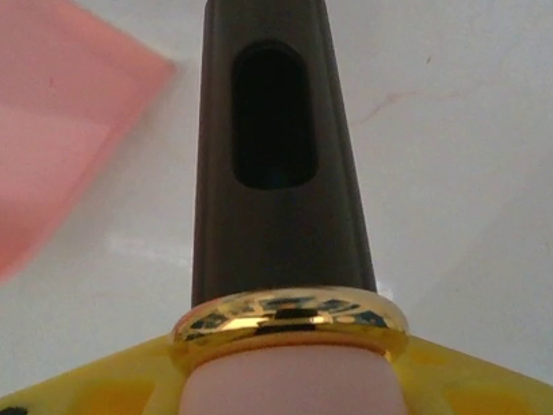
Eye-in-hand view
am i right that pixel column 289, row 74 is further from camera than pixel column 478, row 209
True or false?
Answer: false
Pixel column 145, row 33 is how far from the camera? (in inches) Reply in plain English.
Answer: The range from the camera to pixel column 145, row 33 is 8.7in.
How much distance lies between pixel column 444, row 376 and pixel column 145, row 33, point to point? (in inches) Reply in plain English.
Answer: The actual distance between pixel column 444, row 376 and pixel column 145, row 33 is close to 7.6in.
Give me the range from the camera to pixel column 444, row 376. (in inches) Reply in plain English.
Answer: Measured from the camera, pixel column 444, row 376 is 2.9in away.
